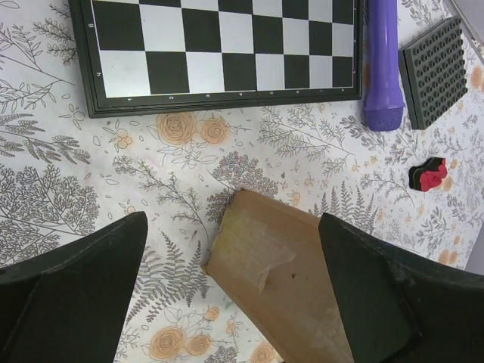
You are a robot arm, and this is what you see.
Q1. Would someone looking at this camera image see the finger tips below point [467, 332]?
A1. No.

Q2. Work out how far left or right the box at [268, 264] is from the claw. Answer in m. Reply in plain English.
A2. To be in line with the box at [268, 264], the fingertips should slide 0.027 metres right.

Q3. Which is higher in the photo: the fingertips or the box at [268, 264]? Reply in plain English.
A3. In the photo, the fingertips appear higher than the box at [268, 264].

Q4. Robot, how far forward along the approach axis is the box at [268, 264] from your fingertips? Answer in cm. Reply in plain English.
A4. Counting only the direction the gripper points, the box at [268, 264] is ahead of the jaw tips by 2.4 centimetres.

